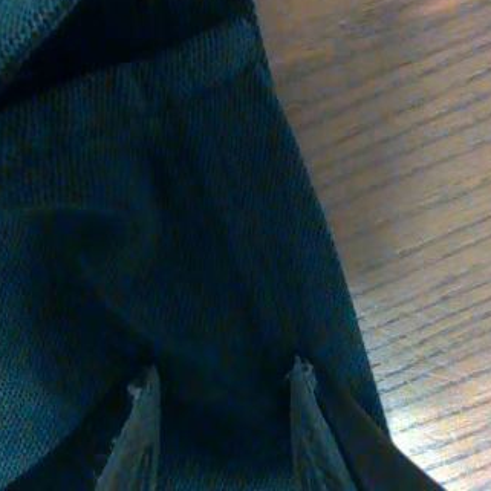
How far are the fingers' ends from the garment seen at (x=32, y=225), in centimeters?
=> 4.8
